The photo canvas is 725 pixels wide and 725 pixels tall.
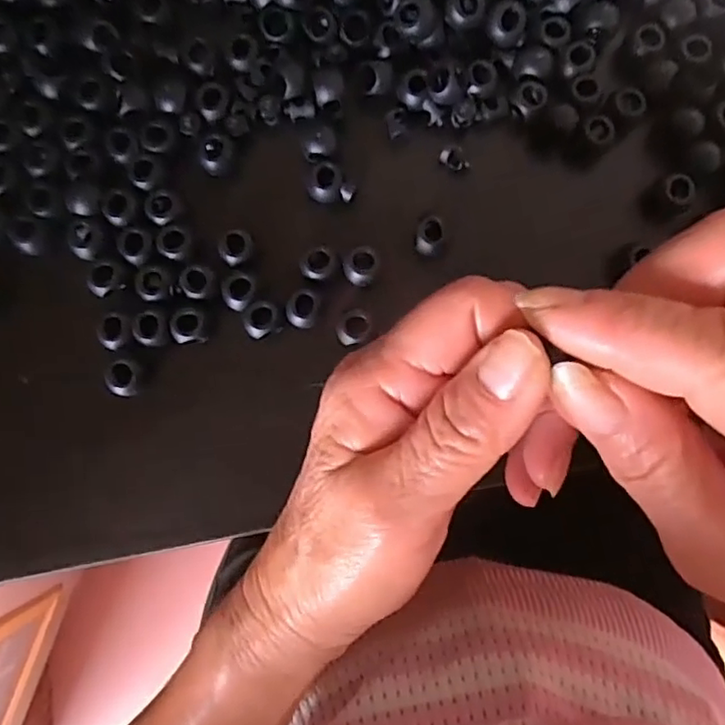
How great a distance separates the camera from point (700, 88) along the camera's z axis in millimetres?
230

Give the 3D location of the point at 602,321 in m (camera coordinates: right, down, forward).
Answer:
(0.054, -0.009, 0.138)

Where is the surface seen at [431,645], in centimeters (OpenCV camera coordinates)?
(3.4, 13.7, 29.6)

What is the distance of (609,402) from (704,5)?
7.47 inches

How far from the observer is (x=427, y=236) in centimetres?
23.1

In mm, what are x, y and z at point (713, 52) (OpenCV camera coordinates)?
(135, -119, 235)

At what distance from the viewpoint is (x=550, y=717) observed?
26.6 centimetres

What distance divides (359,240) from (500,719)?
21.5cm

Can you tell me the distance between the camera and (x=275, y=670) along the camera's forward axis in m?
0.186

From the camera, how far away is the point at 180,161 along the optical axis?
9.24 inches

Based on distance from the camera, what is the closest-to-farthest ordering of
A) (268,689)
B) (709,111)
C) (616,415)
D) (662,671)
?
(616,415) < (268,689) < (709,111) < (662,671)

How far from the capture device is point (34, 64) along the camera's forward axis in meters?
0.236

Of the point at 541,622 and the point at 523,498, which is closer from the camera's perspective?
the point at 523,498

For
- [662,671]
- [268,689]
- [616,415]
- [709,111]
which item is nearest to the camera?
[616,415]

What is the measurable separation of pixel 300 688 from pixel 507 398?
0.115 meters

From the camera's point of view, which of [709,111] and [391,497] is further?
[709,111]

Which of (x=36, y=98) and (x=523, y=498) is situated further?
(x=36, y=98)

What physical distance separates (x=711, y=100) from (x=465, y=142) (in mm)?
92

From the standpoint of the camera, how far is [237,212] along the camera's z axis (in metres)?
0.238

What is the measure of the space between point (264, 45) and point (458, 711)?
0.292 metres

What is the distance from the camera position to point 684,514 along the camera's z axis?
147 mm

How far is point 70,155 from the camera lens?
23.3 centimetres

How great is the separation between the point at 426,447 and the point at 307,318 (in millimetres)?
93
